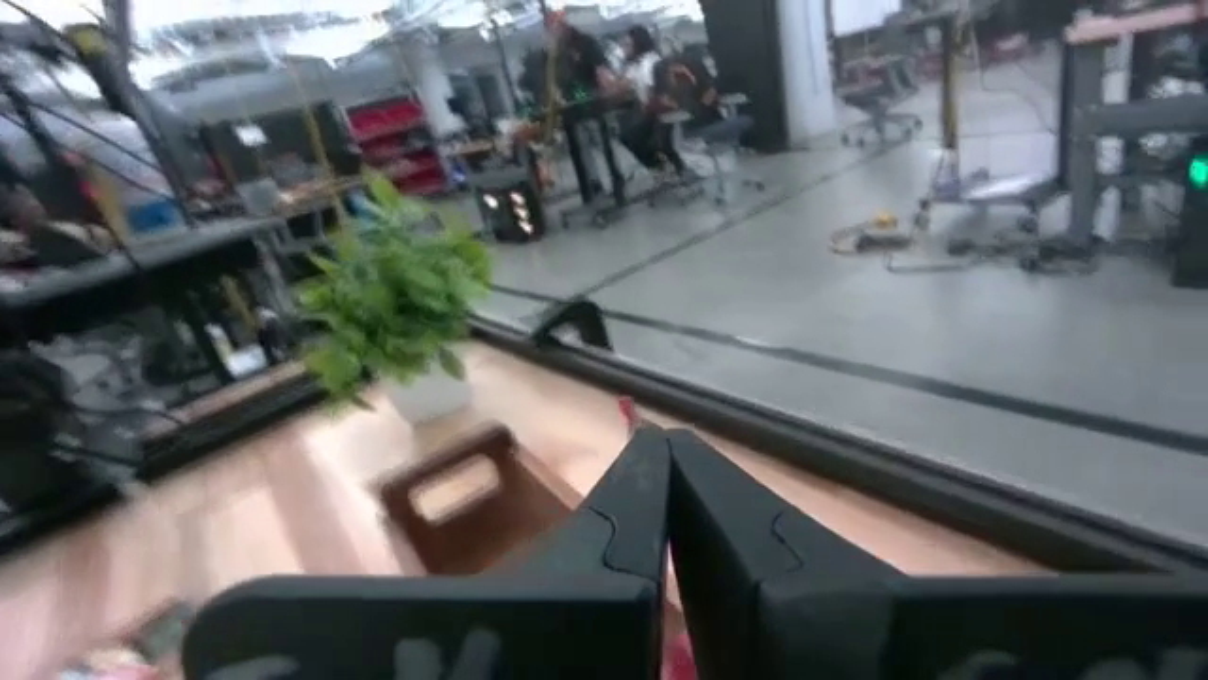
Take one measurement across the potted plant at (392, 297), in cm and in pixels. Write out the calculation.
True size ≈ 12.7 cm
Edges: (304, 283), (471, 311)
Size in pixels = √((471 − 304)² + (311 − 283)²) = 169 px
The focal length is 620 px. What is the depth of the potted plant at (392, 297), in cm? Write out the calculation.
Depth = focal length × true size ÷ size in pixels = 620 × 12.7 ÷ 169 = 46.6 cm
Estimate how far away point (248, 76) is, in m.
3.906
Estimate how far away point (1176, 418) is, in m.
1.463
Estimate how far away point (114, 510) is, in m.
0.475
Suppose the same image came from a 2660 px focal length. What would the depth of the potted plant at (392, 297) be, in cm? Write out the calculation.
Depth = focal length × true size ÷ size in pixels = 2660 × 12.7 ÷ 169 = 199.9 cm
